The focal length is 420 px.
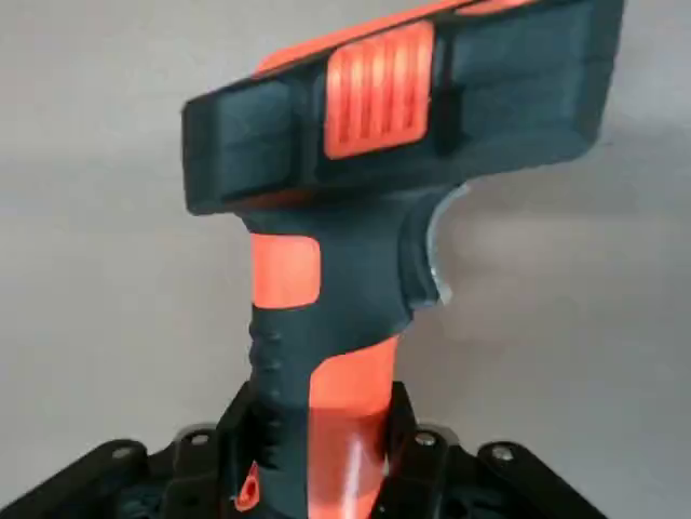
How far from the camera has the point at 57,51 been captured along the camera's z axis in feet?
0.529

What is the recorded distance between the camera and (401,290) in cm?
11.1

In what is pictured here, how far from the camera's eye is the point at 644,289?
14.8cm

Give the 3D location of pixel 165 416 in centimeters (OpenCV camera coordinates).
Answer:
(-8.8, 7.3, 20.1)

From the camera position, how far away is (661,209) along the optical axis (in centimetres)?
14.1

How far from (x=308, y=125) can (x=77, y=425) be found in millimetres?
211

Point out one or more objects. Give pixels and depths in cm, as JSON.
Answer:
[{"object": "orange-and-black scanner", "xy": [367, 195], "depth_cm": 9.7}]

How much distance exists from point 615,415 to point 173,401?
7.53 inches

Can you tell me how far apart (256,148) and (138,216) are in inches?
4.14

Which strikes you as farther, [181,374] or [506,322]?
[181,374]

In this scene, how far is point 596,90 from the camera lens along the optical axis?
7.6cm

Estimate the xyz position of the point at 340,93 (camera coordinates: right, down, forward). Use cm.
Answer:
(-0.1, -3.5, 8.6)

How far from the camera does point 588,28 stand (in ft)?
0.238

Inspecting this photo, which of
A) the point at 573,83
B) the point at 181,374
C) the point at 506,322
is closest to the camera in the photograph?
the point at 573,83

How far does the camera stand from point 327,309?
0.111 metres

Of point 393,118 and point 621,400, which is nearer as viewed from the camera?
point 393,118

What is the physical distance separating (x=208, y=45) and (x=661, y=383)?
0.210 m

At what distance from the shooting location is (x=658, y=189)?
0.139 meters
